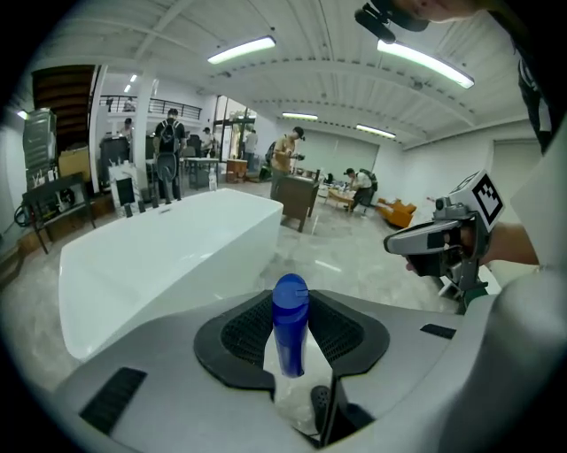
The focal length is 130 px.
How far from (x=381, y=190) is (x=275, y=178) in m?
4.47

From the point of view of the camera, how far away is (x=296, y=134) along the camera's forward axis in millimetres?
2087

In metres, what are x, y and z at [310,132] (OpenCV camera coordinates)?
(0.943, -3.831, 4.768)

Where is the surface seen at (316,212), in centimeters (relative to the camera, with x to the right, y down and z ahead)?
(66.3, -30.6, 297.4)

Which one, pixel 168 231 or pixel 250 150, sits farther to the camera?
pixel 250 150

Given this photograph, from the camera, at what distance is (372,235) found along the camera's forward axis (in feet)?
7.96

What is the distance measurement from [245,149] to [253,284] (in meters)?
5.15

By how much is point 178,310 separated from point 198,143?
4.60m

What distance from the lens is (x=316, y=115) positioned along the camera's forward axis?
3.35m

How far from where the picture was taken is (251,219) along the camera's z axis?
2.759 feet

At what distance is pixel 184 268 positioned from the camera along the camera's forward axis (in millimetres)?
407

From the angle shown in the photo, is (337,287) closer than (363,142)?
Yes

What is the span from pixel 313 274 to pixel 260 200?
2.891 feet

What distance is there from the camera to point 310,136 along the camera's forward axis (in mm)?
4843

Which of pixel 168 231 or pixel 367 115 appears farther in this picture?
pixel 367 115

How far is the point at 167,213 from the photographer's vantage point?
2.332 ft

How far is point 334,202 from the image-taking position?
14.115 ft
